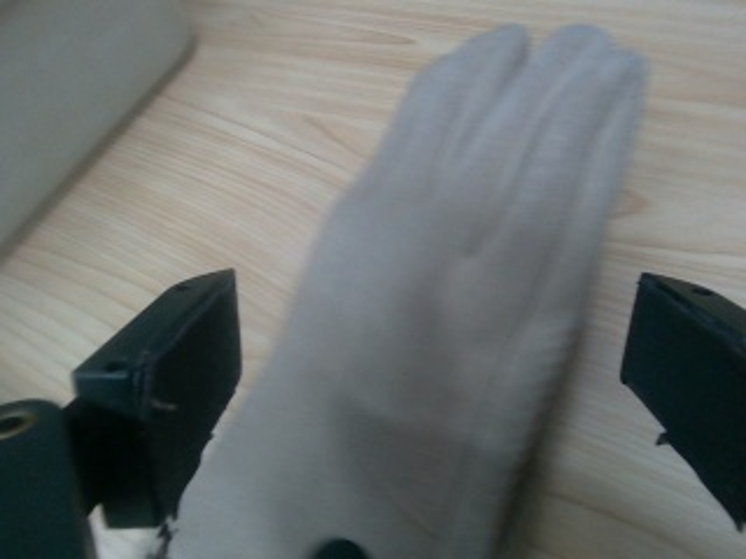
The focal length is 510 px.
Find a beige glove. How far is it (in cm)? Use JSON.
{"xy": [376, 439], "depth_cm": 13.2}
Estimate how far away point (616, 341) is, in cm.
14.4
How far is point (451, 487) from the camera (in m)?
0.117
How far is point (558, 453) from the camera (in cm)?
13.5
